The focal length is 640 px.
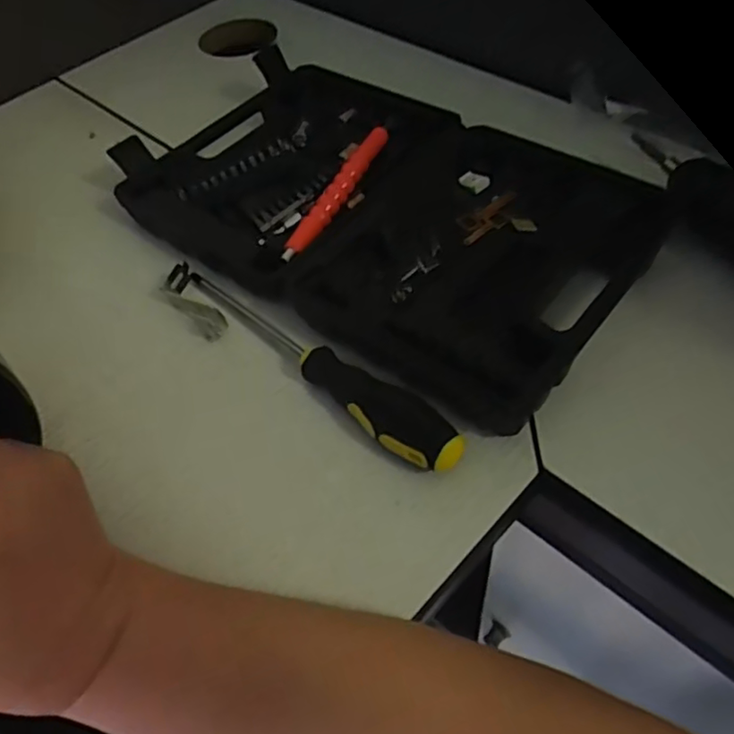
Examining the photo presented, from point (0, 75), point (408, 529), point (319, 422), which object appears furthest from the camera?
point (0, 75)

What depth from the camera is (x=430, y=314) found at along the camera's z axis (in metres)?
0.386

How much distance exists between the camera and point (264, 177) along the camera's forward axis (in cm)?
45.9

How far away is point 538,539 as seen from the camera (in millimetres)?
462

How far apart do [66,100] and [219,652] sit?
575 mm

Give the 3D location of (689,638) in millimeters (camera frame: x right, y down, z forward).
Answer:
(198, 167, 394)

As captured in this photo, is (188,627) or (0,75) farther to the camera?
(0,75)

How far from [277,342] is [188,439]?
0.266 feet

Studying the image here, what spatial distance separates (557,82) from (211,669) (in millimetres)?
494

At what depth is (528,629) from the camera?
604mm

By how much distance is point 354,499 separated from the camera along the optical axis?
1.062 feet

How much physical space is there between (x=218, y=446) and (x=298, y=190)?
0.201 m

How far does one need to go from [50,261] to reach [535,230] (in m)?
0.342

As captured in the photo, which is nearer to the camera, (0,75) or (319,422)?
(319,422)

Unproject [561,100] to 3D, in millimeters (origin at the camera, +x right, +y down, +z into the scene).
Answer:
(160, -218, 527)

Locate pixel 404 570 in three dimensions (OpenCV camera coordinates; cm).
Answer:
(1.8, 9.6, 30.3)

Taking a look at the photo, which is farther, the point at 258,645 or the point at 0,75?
the point at 0,75

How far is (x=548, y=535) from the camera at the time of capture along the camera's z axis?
44.9cm

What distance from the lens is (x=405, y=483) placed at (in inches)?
12.94

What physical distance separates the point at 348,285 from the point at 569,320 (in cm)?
13.2

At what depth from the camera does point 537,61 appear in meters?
0.508

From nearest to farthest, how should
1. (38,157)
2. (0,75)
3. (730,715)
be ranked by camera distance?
1. (730,715)
2. (38,157)
3. (0,75)

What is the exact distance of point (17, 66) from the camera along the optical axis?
661 millimetres
